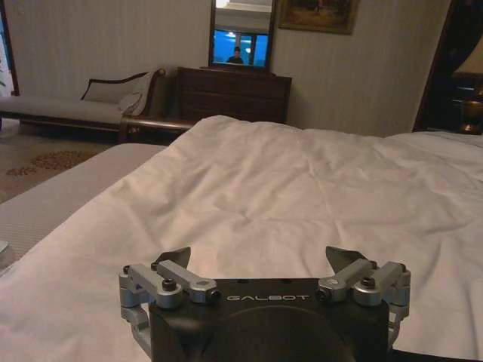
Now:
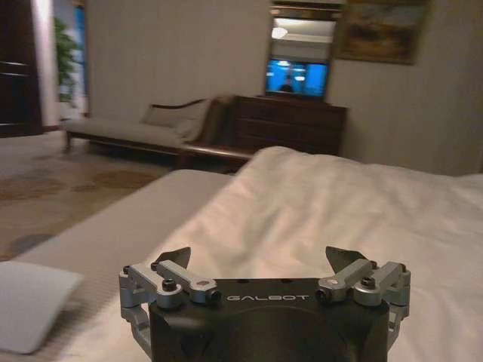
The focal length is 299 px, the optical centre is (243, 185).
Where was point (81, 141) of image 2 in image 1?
[13, 121]
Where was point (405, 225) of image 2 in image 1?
[322, 176]
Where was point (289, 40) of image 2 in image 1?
[232, 9]
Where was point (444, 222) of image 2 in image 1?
[358, 172]
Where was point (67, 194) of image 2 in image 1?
[0, 179]
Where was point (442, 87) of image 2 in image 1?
[377, 56]
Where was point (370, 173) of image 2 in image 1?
[303, 136]
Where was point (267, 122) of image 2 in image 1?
[213, 94]
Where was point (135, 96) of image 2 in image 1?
[71, 71]
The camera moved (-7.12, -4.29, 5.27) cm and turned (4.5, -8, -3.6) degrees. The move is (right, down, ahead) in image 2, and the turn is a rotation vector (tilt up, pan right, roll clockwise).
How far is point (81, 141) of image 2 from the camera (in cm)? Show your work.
Same point in image 1: (13, 121)
Lens distortion: small
Corrected for the turn = (13, 121) rotated by (-4.5, 8, 3.6) degrees = (79, 138)
Disparity in y = 138 - 141 = -3 px, too small to triangulate
Depth ≈ 395.8 cm
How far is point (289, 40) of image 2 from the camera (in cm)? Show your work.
Same point in image 1: (232, 9)
Lens distortion: small
Corrected for the turn = (232, 9) rotated by (-4.5, 8, 3.6) degrees = (283, 39)
Disparity in x = 283 - 289 = -6 px, too small to triangulate
Depth ≈ 323.1 cm
